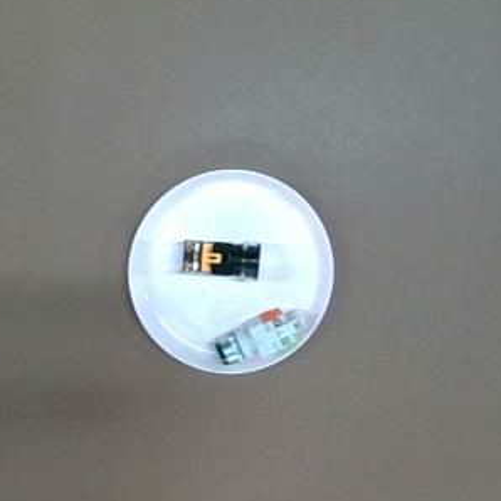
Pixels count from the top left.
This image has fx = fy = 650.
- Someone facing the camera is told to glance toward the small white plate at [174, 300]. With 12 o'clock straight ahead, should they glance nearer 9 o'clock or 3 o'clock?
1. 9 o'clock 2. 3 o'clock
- 2
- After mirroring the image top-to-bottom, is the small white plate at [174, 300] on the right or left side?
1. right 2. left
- 2
